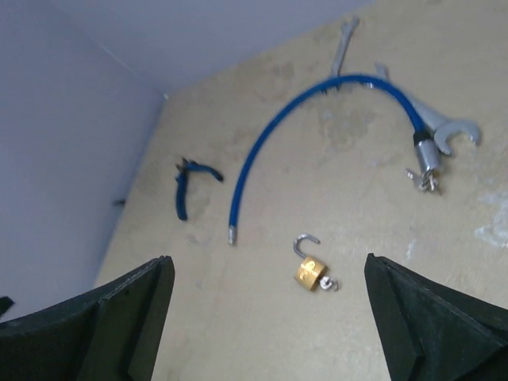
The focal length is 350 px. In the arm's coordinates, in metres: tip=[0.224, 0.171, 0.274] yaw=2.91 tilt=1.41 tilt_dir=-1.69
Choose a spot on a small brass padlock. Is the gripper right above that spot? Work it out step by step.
Small brass padlock: pixel (311, 271)
Where the gripper would land: (432, 341)
Gap right in the picture ≈ -0.121 m
Gap up in the picture ≈ 0.093 m
Picture right, in the arm's axes = (cos(yaw), sin(yaw)) = (cos(2.91), sin(2.91)) = (-0.973, 0.230)
Picture up, in the arm's axes = (-sin(yaw), cos(yaw)) = (-0.230, -0.973)
Move = gap right × picture right + gap up × picture up = -0.121 × (-0.973, 0.230) + 0.093 × (-0.230, -0.973) = (0.096, -0.118) m
Target = tip + move = (0.224, 0.171) + (0.096, -0.118) = (0.320, 0.053) m
Length of the move = √(0.096² + (-0.118)²) = 0.152 m
Lined up (within 0.02 m)? 0.152 ≥ 0.02, so no
